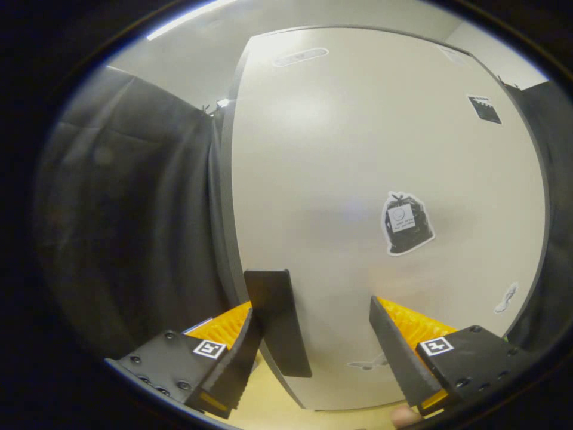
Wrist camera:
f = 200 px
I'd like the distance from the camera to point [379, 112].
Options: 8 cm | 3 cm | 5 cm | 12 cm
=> 12 cm
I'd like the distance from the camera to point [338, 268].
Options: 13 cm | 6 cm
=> 13 cm
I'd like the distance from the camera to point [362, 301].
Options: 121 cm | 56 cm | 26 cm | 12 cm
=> 12 cm
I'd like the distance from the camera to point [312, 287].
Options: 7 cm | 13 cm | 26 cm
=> 13 cm
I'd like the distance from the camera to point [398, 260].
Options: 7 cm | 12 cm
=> 12 cm
